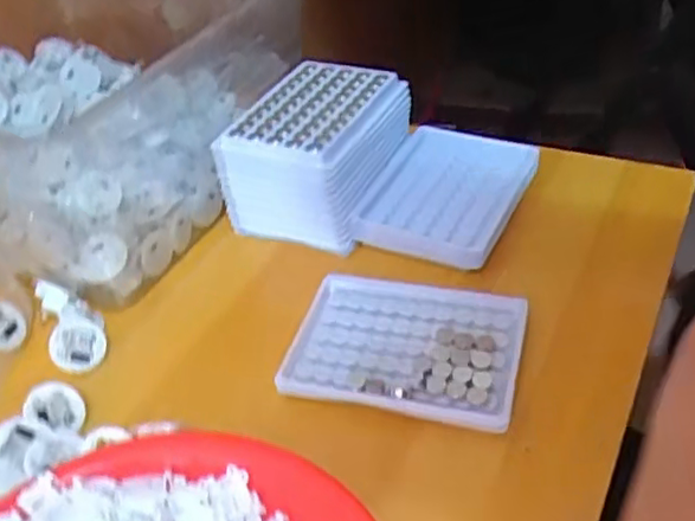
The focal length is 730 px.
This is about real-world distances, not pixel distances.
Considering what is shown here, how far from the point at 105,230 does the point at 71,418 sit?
5.00 inches

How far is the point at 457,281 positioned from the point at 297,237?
11.3 cm

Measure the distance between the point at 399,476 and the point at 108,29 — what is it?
48.2 centimetres

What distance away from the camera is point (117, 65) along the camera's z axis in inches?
23.34

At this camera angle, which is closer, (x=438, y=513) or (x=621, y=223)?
(x=438, y=513)

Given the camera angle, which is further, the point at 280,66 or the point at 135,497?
the point at 280,66

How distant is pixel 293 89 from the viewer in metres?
0.520

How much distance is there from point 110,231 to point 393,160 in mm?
201

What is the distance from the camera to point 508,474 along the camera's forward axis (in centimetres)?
36.7

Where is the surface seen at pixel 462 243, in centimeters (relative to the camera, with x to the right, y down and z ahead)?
(7.5, -1.1, 48.1)

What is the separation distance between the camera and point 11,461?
37.7 centimetres

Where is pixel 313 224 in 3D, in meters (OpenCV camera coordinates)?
(-0.023, -0.024, 0.495)

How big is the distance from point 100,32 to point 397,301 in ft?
1.313

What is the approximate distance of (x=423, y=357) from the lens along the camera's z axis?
41.3 cm

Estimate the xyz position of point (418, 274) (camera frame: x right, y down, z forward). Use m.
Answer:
(0.048, 0.009, 0.499)

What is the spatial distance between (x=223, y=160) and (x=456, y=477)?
25.6 cm

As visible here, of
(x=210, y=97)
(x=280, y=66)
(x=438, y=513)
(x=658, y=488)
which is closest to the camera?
(x=658, y=488)

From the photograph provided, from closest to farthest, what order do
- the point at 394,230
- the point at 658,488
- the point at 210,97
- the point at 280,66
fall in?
the point at 658,488 < the point at 394,230 < the point at 280,66 < the point at 210,97

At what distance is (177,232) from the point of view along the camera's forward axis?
50.1 cm

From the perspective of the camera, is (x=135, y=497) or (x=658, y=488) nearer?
(x=658, y=488)

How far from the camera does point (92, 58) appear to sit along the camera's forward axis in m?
0.589

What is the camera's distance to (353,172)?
49.4 cm

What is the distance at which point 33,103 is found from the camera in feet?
1.809
